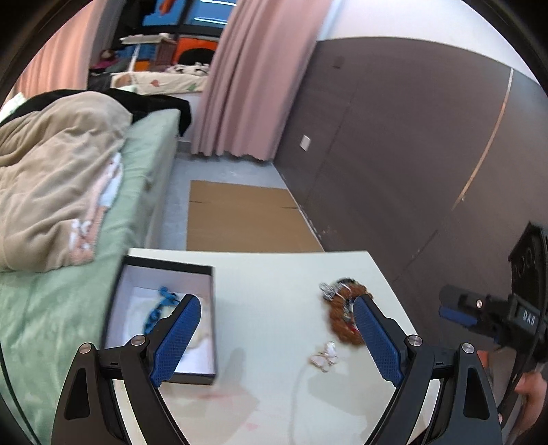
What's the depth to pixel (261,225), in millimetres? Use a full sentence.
In this image, the depth of pixel (261,225) is roughly 1113 mm.
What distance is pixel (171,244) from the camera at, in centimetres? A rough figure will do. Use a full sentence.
The distance from the camera to pixel (171,244) is 84 cm.
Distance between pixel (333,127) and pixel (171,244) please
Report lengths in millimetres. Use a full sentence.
A straight line from pixel (333,127) to pixel (171,244) would be 1034 mm long.
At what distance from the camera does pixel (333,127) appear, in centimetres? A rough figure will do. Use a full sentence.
The distance from the camera to pixel (333,127) is 104 cm.
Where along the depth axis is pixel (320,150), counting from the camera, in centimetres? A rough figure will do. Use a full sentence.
Measured from the camera, pixel (320,150) is 116 cm away.
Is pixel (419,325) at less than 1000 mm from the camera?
Yes.
